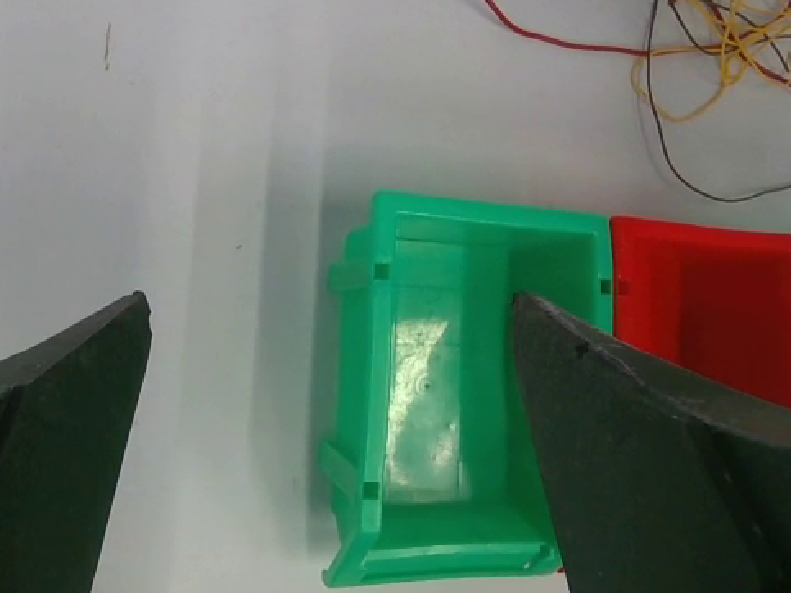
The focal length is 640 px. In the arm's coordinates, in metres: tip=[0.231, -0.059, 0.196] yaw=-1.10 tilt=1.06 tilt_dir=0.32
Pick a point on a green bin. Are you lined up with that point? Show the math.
Green bin: at (429, 461)
Spot straight below the gripper: (238, 319)
Offset right in the image ~ 0.104 m
Offset up in the image ~ -0.076 m
Image right, in the arm's axes = (cos(yaw), sin(yaw)) = (cos(-1.10), sin(-1.10)) = (0.454, -0.891)
Image up, in the arm's axes = (-sin(yaw), cos(yaw)) = (0.891, 0.454)
Move = offset right * image right + offset up * image up = 0.104 * (0.454, -0.891) + (-0.076) * (0.891, 0.454) = (-0.020, -0.127) m
New position = tip + move = (0.231, -0.059) + (-0.020, -0.127) = (0.211, -0.186) m
Distance to move = sqrt((-0.020)**2 + (-0.127)**2) = 0.129 m
Lined up (within 0.02 m)? 0.129 >= 0.02, so no
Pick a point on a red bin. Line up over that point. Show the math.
Red bin: at (713, 300)
Spot straight below the gripper: (238, 319)
Offset right in the image ~ 0.274 m
Offset up in the image ~ 0.009 m
Image right, in the arm's axes = (cos(yaw), sin(yaw)) = (cos(-1.10), sin(-1.10)) = (0.454, -0.891)
Image up, in the arm's axes = (-sin(yaw), cos(yaw)) = (0.891, 0.454)
Move = offset right * image right + offset up * image up = 0.274 * (0.454, -0.891) + 0.009 * (0.891, 0.454) = (0.132, -0.240) m
New position = tip + move = (0.231, -0.059) + (0.132, -0.240) = (0.363, -0.299) m
Distance to move = sqrt(0.132**2 + (-0.240)**2) = 0.274 m
Lined up before moving (within 0.02 m)? 0.274 >= 0.02, so no
